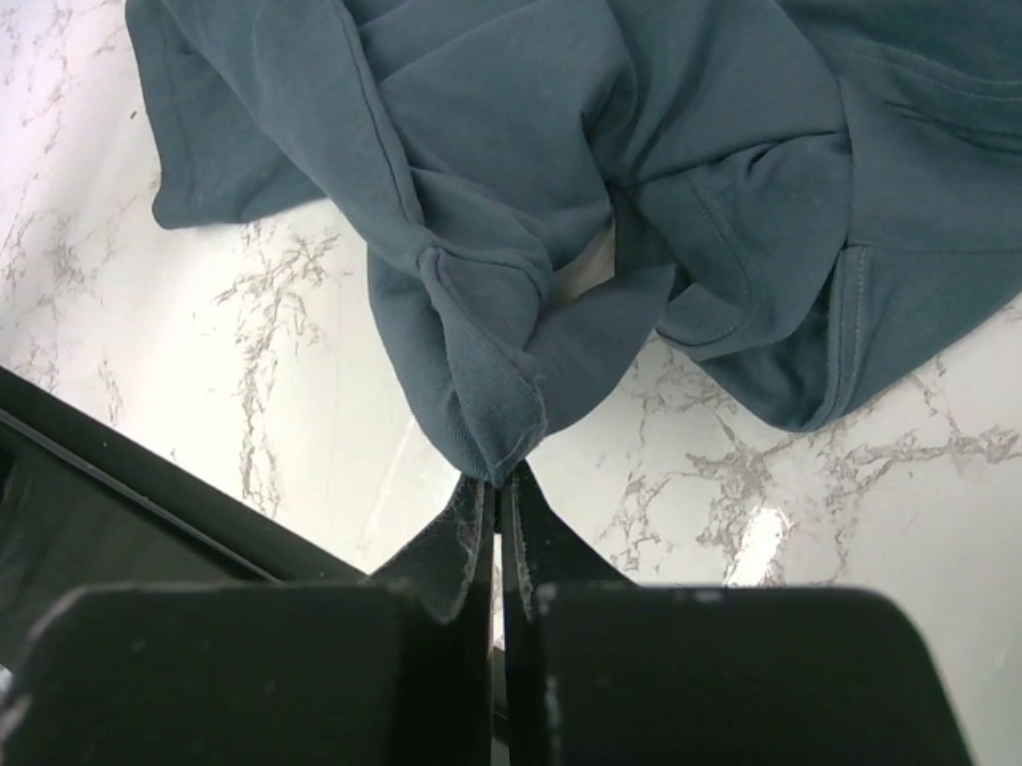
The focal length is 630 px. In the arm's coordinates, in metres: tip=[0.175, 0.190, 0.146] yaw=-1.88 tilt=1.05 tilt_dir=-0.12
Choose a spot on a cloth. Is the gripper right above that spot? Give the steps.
Cloth: at (800, 163)
Spot straight below the gripper: (596, 475)
Gap right in the image: about 0.086 m
Gap up in the image: about 0.112 m
Image right, in the arm's axes = (cos(yaw), sin(yaw)) = (cos(-1.88), sin(-1.88)) = (-0.304, -0.953)
Image up, in the arm's axes = (-sin(yaw), cos(yaw)) = (0.953, -0.304)
Move = gap right * image right + gap up * image up = 0.086 * (-0.304, -0.953) + 0.112 * (0.953, -0.304) = (0.081, -0.116) m
New position = tip + move = (0.175, 0.190) + (0.081, -0.116) = (0.256, 0.074) m
Distance to move = sqrt(0.081^2 + (-0.116)^2) = 0.141 m
Lined up (within 0.02 m)? 0.141 >= 0.02, so no
